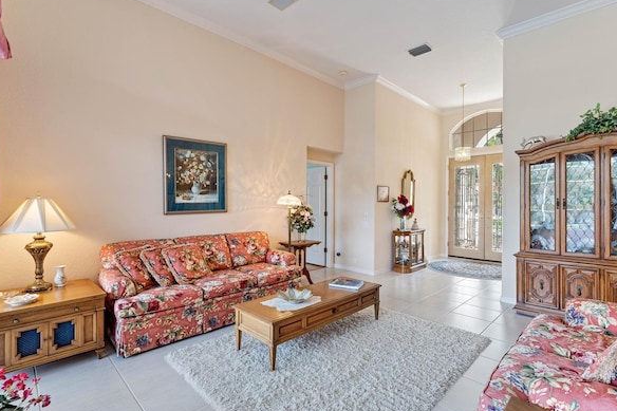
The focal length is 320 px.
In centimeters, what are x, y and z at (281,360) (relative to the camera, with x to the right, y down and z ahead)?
(-23, 132, 268)

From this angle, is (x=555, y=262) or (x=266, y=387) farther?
(x=555, y=262)

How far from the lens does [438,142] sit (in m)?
8.01

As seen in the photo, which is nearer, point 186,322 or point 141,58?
point 186,322

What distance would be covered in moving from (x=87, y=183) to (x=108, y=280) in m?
1.14

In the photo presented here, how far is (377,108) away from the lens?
237 inches

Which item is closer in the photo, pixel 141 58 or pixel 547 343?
pixel 547 343

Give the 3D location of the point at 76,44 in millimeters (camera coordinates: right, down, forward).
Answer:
(-2404, -1665, 3341)

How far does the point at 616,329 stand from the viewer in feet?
7.07

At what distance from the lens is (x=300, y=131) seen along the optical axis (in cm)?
566

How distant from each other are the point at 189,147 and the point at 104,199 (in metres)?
1.18

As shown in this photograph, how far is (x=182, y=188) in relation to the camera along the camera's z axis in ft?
13.5

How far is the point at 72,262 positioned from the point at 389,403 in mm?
3279

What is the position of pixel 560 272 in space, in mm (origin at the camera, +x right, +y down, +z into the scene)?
(2945, 779, 3649)

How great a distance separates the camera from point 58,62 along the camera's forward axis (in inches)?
127

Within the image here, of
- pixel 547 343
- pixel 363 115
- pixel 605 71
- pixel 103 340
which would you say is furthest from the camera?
pixel 363 115

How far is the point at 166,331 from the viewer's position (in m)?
3.01

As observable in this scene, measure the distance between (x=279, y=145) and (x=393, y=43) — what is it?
2.32 meters

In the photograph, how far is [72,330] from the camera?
2.67 metres

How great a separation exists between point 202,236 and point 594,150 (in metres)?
4.76

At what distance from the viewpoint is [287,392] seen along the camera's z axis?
224 cm

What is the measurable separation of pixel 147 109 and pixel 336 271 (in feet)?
13.9

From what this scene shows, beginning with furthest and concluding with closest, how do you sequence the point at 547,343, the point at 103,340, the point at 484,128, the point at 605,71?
the point at 484,128
the point at 605,71
the point at 103,340
the point at 547,343
